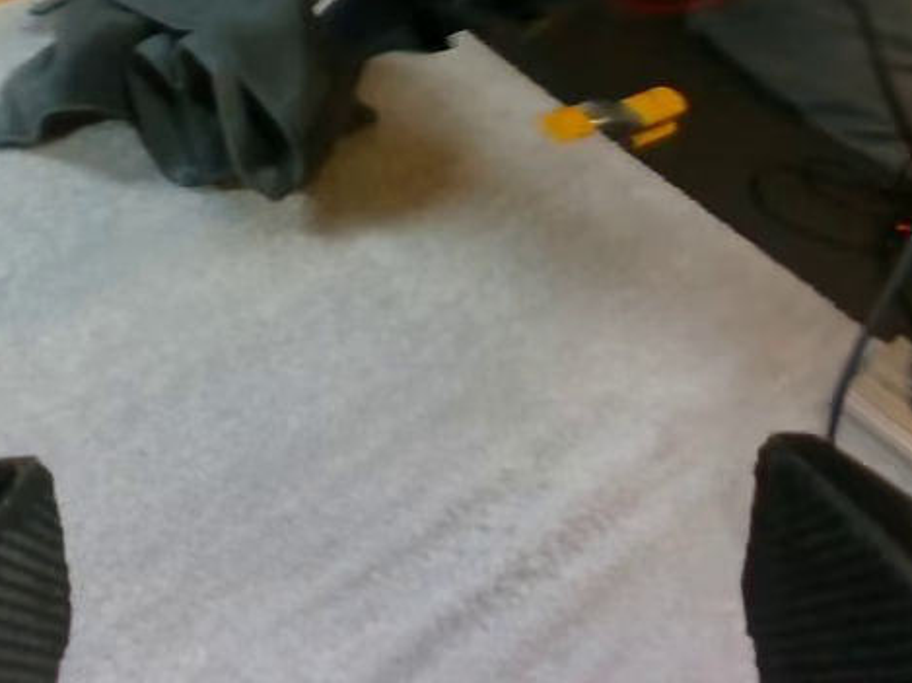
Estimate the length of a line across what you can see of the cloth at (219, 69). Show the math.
Real span ≈ 17.9 cm
Endpoints: (49, 46), (352, 88)
Span in the image = √((352 - 49)² + (88 - 46)²) = 306 px
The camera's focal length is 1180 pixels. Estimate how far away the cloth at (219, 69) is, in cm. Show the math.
Depth = focal length × real span / span in the image = 1180 × 17.9 / 306 = 69.0 cm
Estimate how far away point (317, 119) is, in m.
0.701
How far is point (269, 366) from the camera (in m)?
0.608
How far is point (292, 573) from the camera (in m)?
0.525
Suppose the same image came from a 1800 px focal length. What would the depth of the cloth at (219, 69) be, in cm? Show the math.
Depth = focal length × real span / span in the image = 1800 × 17.9 / 306 = 105.3 cm
